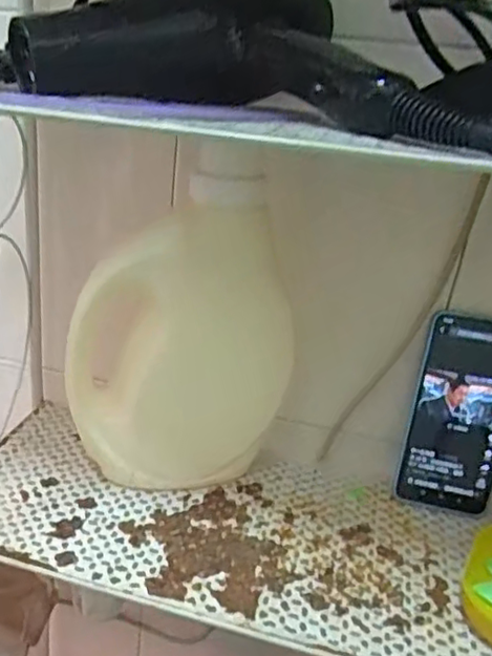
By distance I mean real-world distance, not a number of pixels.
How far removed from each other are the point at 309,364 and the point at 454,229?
0.175 metres

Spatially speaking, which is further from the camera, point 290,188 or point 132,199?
point 132,199

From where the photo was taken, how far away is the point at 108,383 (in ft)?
1.819

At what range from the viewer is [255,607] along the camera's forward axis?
45.0cm

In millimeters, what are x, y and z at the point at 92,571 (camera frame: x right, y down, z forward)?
(-113, 180, 461)

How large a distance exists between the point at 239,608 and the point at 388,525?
7.30 inches

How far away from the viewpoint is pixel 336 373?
0.657 metres

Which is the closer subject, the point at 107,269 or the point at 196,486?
the point at 107,269

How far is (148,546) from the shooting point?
498 mm

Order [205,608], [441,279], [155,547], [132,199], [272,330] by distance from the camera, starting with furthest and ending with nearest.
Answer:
[132,199]
[441,279]
[272,330]
[155,547]
[205,608]

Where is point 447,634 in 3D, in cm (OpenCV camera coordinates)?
(14.3, 21.8, 46.2)

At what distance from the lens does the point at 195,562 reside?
48.5cm

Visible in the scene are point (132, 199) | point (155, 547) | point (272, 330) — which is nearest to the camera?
point (155, 547)

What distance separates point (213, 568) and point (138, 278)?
23.2 cm

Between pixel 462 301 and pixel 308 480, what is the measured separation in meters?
0.214

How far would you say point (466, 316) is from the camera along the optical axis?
0.620 metres

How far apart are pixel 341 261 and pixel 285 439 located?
7.17 inches

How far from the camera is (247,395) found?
56.9 cm

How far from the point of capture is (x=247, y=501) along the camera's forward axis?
1.878 feet

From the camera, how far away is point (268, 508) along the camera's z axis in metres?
0.565

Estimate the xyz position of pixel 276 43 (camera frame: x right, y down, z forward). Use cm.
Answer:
(2.1, -21.1, 52.9)

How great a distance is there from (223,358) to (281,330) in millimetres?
53

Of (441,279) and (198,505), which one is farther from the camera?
(441,279)
